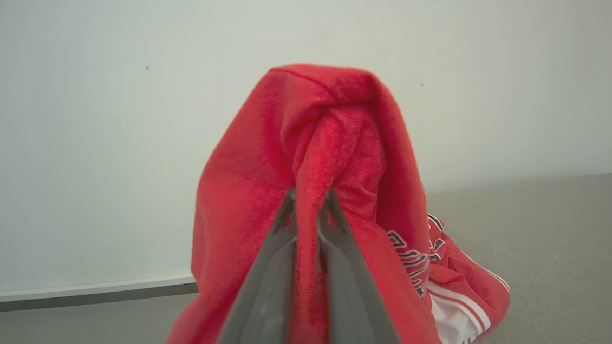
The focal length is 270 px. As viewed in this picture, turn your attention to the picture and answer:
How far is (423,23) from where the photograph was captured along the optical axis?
1.673ft

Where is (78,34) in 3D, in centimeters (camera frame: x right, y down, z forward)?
(-41.5, -25.1, 48.3)

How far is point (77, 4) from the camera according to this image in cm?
46.4

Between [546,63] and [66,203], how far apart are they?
1159mm

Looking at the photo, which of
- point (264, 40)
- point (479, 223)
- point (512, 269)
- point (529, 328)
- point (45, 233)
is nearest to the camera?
point (529, 328)

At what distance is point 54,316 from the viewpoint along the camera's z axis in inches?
25.76

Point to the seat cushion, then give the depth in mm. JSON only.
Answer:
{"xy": [568, 252], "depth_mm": 326}

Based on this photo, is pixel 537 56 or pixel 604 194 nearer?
pixel 604 194

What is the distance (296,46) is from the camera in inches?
20.28

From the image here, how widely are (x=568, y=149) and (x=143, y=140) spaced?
1058mm

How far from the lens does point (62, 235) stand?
651 millimetres

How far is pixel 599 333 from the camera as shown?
22.1 centimetres

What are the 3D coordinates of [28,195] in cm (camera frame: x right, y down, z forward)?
(-64.9, 5.4, 60.1)

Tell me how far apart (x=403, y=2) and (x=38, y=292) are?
3.869ft

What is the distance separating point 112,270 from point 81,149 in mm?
349

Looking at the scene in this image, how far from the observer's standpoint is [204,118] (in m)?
0.559

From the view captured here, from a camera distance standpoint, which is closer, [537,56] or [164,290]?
[537,56]

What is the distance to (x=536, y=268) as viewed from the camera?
1.002 feet
